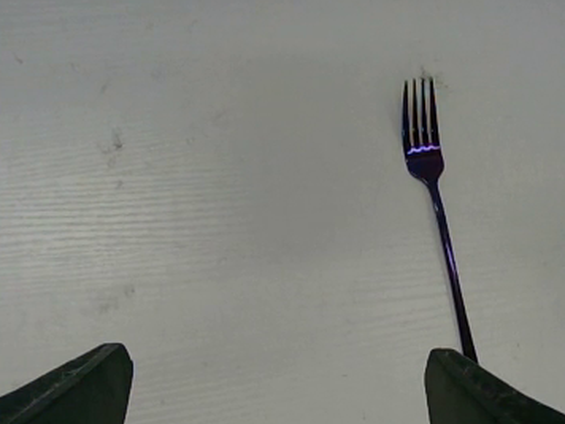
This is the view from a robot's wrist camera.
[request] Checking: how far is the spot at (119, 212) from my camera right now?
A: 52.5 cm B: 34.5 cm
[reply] B
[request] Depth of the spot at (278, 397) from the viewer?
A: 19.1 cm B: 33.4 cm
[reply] B
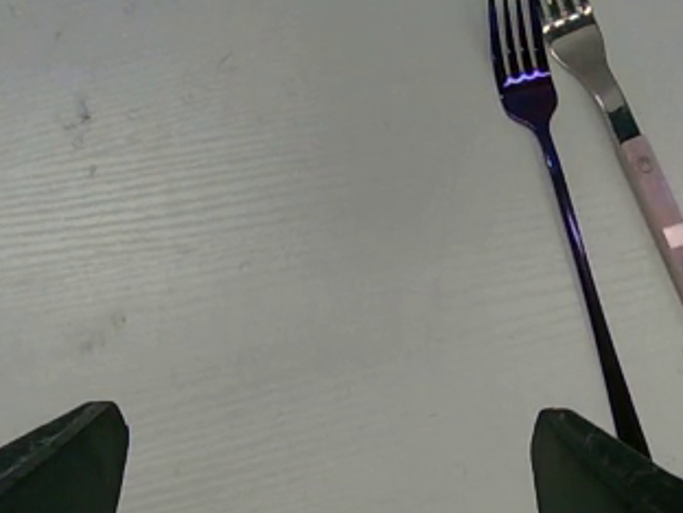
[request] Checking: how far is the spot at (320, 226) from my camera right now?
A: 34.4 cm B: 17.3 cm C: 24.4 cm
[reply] A
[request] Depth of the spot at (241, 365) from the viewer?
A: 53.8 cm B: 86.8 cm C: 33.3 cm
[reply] C
